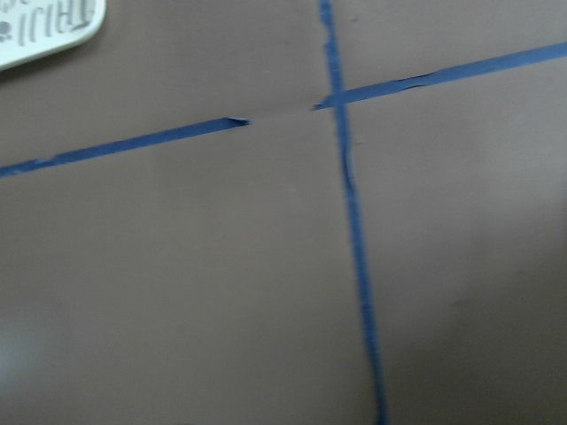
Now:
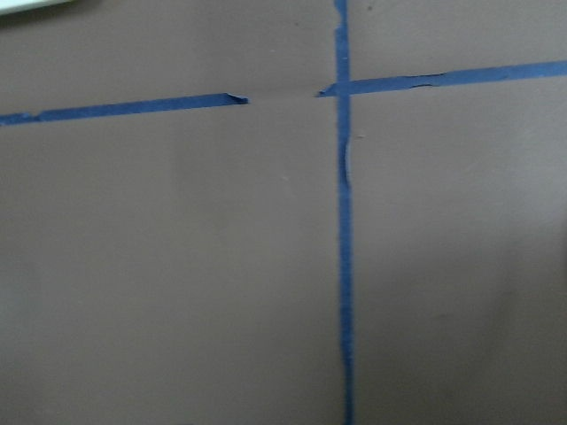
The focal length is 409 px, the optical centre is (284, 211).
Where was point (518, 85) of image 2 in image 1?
[504, 75]
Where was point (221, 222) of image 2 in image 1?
[238, 239]
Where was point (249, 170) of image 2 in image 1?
[258, 187]
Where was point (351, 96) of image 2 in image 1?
[346, 105]
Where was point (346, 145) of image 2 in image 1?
[348, 152]
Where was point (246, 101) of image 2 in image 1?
[247, 122]
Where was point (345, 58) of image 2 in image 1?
[336, 70]
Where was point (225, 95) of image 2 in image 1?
[226, 119]
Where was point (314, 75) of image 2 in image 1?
[309, 90]
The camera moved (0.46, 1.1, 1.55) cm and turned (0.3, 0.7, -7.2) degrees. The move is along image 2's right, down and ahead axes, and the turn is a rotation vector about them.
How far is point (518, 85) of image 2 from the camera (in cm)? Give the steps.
Match in image 1: (504, 75)
Lens distortion: small
Corrected for the turn = (504, 75) rotated by (-0.3, -0.7, 7.2) degrees = (512, 106)
Shift in y = 106 - 85 = 21 px
Pixels from centre = 106 - 211 = -105 px
Depth = (focal length * move down - pixels from centre * move ahead) / shift = (409 * 1.1 - (-105) * 1.55) / 21 = (449.9 - (-162.75)) / 21 = 612.65 / 21 = 29.2 cm
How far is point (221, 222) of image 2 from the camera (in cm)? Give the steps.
Match in image 1: (238, 239)
Lens distortion: small
Corrected for the turn = (238, 239) rotated by (-0.3, -0.7, 7.2) degrees = (230, 235)
Shift in y = 235 - 222 = 13 px
Pixels from centre = 235 - 211 = 24 px
Depth = (focal length * move down - pixels from centre * move ahead) / shift = (409 * 1.1 - 24 * 1.55) / 13 = (449.9 - 37.2) / 13 = 412.7 / 13 = 31.7 cm
